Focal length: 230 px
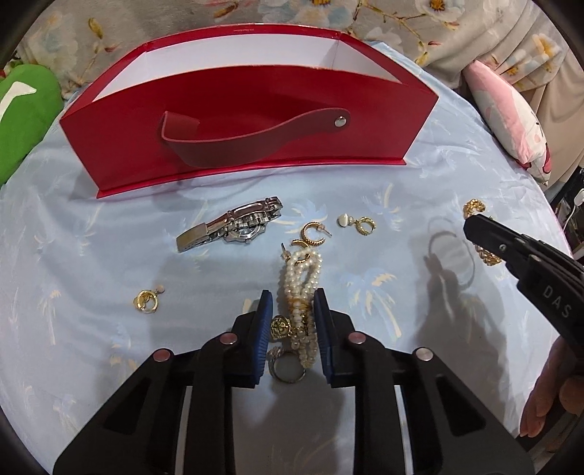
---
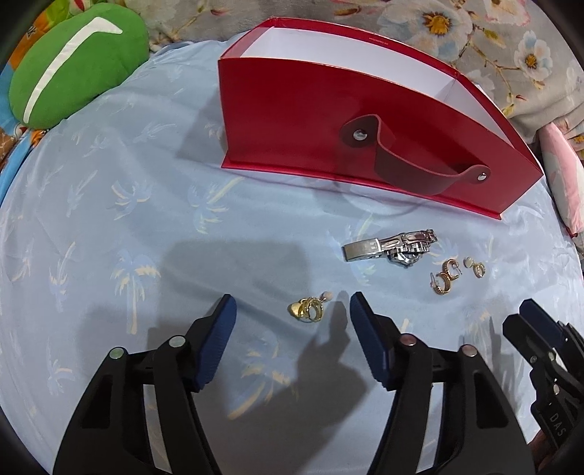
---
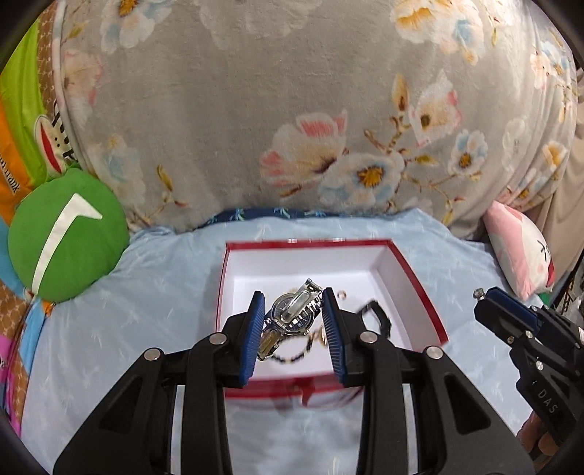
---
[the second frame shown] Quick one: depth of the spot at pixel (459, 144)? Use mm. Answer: 127 mm
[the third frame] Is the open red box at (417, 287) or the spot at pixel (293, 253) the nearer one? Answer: the open red box at (417, 287)
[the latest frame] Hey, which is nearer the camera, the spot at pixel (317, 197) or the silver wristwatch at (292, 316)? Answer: the silver wristwatch at (292, 316)
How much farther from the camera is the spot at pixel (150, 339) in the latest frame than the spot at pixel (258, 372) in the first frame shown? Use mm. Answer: 238 mm
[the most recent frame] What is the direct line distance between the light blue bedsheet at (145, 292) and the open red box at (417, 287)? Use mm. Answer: 521 mm
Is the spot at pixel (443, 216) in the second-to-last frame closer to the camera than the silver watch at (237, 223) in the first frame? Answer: no
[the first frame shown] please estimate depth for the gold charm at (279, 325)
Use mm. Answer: 122 mm
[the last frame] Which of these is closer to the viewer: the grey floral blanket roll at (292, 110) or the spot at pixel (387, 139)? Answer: the grey floral blanket roll at (292, 110)
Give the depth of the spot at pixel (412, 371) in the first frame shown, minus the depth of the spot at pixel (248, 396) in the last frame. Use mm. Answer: -199 mm
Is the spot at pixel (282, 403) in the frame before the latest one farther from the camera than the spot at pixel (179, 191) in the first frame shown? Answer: no
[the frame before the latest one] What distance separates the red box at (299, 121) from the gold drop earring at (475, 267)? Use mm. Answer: 196 mm
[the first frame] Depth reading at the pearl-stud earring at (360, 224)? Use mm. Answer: 169 mm
